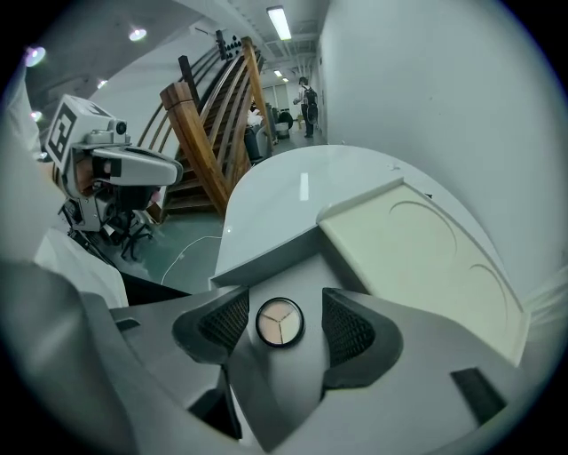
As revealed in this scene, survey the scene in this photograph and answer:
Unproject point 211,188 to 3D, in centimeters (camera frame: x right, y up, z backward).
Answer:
(-67.9, 33.1, -113.1)

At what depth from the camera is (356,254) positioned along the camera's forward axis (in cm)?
10.3

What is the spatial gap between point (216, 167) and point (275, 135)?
2.686m

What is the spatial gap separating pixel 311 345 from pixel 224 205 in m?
1.377

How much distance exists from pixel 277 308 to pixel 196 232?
163.6 cm

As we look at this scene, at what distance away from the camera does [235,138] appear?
1567 mm

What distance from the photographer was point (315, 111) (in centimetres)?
260.1

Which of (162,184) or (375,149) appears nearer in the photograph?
(162,184)

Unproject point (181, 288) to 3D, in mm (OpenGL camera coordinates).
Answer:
(-947, -579, -983)

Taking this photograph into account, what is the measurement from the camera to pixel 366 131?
75.0cm

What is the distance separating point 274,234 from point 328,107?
8.373 feet

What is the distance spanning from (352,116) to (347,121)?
18.0cm

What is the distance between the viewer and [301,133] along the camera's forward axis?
134.17 inches

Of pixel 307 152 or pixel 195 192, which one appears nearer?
pixel 307 152

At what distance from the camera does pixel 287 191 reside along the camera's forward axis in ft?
1.007

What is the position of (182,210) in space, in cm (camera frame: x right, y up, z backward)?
(-140.6, 20.0, -157.5)

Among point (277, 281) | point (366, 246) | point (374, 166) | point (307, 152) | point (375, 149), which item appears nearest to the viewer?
point (366, 246)

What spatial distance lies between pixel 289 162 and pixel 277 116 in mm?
3848

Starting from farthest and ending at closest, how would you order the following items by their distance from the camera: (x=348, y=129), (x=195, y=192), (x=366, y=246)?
(x=195, y=192), (x=348, y=129), (x=366, y=246)

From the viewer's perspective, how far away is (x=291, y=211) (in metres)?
0.262

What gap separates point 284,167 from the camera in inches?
15.53

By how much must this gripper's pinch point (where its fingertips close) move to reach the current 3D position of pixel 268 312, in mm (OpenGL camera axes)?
(-10, -34, -13)

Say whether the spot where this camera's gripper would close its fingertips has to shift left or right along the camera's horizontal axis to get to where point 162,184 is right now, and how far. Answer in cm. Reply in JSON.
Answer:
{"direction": "left", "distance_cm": 12.1}

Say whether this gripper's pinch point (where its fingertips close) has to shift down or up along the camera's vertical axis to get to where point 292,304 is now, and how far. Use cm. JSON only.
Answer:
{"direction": "down", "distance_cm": 3.0}

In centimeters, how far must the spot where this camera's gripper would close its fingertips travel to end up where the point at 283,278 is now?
6.3

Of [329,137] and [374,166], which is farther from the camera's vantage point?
[329,137]

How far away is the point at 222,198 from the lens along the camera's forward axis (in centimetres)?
122.2
